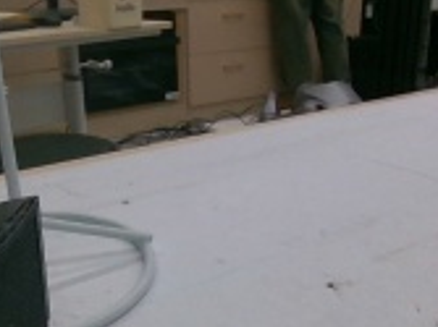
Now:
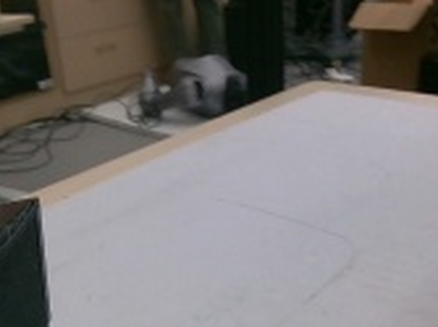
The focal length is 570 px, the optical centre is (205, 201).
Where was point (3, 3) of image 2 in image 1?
[145, 14]
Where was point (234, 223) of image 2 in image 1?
[363, 172]
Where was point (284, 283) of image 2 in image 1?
[414, 219]
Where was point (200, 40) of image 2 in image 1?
[323, 70]
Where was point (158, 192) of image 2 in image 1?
[287, 144]
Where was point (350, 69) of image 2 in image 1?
out of view
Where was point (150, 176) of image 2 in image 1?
[279, 133]
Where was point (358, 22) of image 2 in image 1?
out of view
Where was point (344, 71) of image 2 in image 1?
out of view
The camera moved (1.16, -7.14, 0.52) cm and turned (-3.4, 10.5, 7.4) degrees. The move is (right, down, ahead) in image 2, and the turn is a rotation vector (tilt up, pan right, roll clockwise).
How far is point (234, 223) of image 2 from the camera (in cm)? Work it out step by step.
In image 1: (363, 172)
Lens distortion: small
With the camera's turn undone = (363, 172) rotated by (3.4, -10.5, -7.4) degrees = (249, 126)
Parallax in y = 126 - 223 = -97 px
Pixels from centre = 126 - 201 = -75 px
Depth = (focal length · move down - pixels from centre · move ahead) / parallax = (570 · (-7.14) - (-75) · 0.52) / (-97) = (-4069.8 - (-39)) / (-97) = -4030.8 / (-97) = 41.6 cm
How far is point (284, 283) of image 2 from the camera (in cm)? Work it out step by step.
In image 1: (414, 219)
Lens distortion: small
With the camera's turn undone = (414, 219) rotated by (3.4, -10.5, -7.4) degrees = (301, 166)
Parallax in y = 166 - 283 = -117 px
Pixels from centre = 166 - 201 = -35 px
Depth = (focal length · move down - pixels from centre · move ahead) / parallax = (570 · (-7.14) - (-35) · 0.52) / (-117) = (-4069.8 - (-18.2)) / (-117) = -4051.6 / (-117) = 34.6 cm
